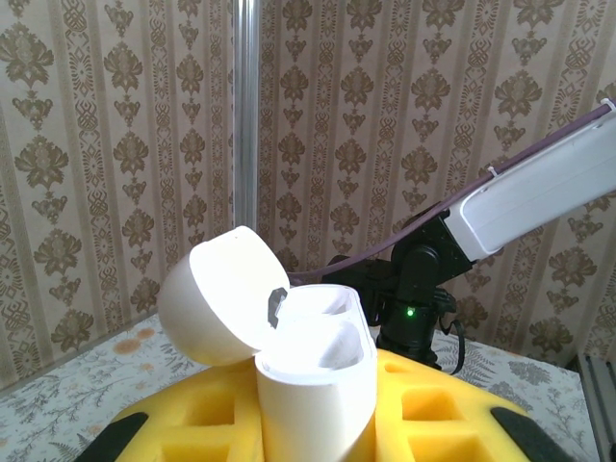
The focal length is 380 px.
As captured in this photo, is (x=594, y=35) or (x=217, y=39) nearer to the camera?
(x=594, y=35)

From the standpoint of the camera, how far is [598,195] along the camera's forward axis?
0.30 metres

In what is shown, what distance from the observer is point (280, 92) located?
80.9cm

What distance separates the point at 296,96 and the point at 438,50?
29.2 cm

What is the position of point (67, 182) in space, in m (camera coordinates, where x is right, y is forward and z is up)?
(-0.364, 0.555, 0.074)

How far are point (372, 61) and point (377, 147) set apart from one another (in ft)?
0.53

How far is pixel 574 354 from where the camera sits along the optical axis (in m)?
0.66

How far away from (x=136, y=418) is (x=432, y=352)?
0.40 m

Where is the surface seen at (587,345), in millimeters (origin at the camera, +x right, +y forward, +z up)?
(484, 649, -199)

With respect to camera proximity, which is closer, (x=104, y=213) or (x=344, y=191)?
(x=104, y=213)

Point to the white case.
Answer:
(313,375)

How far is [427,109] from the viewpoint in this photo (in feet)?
2.23

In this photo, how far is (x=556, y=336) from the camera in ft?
2.20

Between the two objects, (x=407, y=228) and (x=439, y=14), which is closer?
(x=407, y=228)

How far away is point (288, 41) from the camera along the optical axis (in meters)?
0.77

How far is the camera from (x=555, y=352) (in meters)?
0.68

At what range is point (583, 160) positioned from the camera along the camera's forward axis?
0.29 m

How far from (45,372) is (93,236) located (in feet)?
0.69
